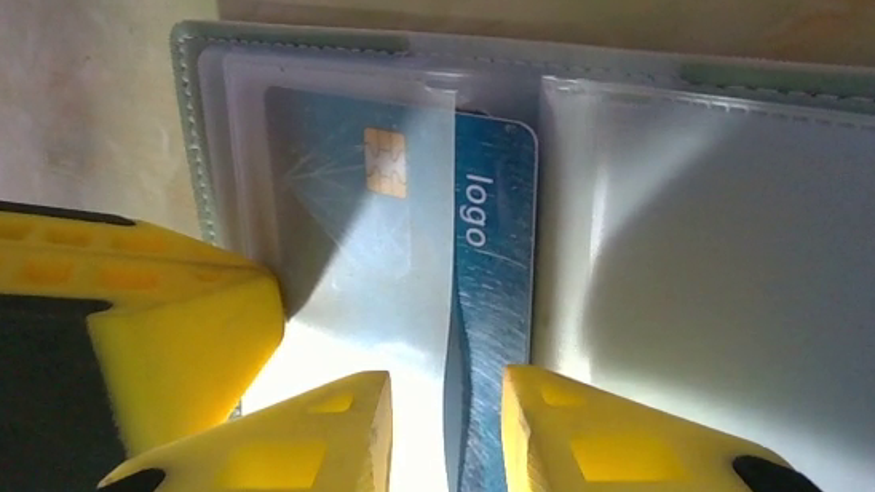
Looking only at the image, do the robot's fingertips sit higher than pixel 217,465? yep
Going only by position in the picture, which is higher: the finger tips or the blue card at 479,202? the blue card at 479,202
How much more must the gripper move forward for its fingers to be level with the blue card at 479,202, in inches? 0.5
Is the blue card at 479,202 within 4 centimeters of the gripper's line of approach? yep
